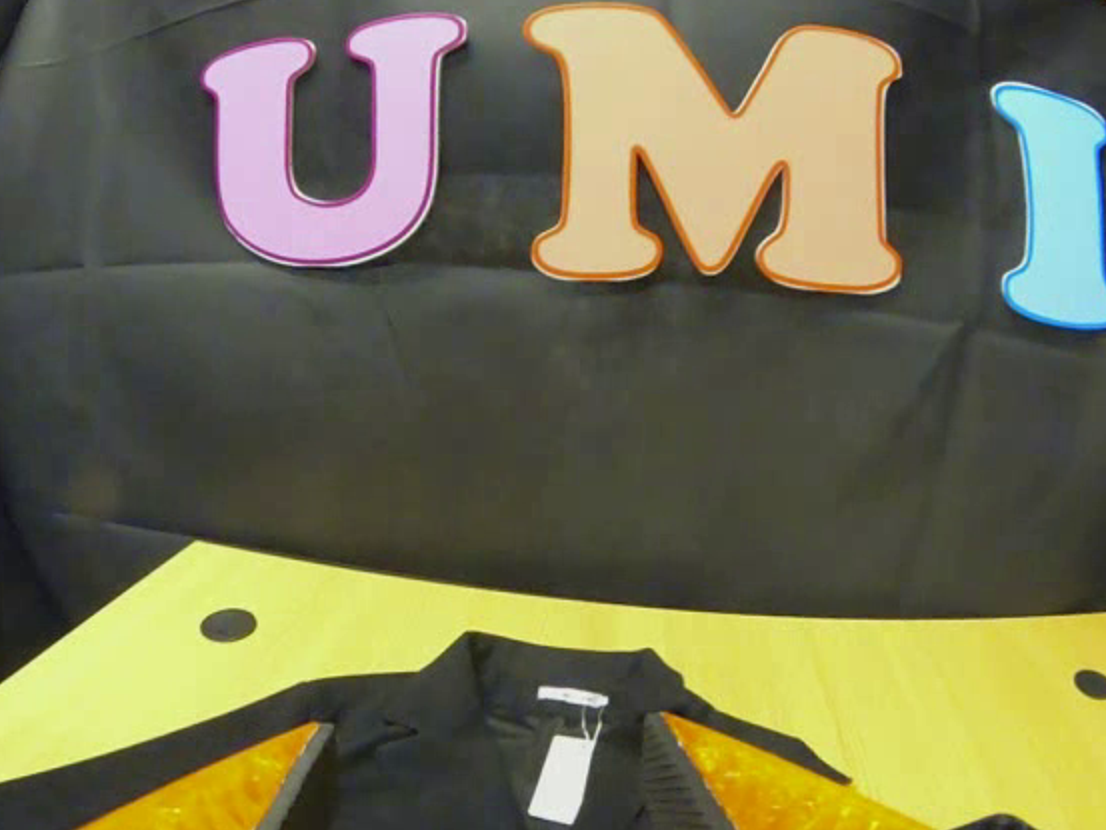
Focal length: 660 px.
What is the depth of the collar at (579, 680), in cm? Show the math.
True size ~ 20.9 cm
Endpoints: (406, 682), (680, 679)
Size in pixels = sqrt((680 - 406)**2 + (682 - 679)**2) = 274 px
Distance = focal length * true size / size in pixels = 660 * 20.9 / 274 = 50.3 cm
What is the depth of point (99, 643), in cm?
52.2
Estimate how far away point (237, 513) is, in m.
0.763
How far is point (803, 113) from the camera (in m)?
0.434
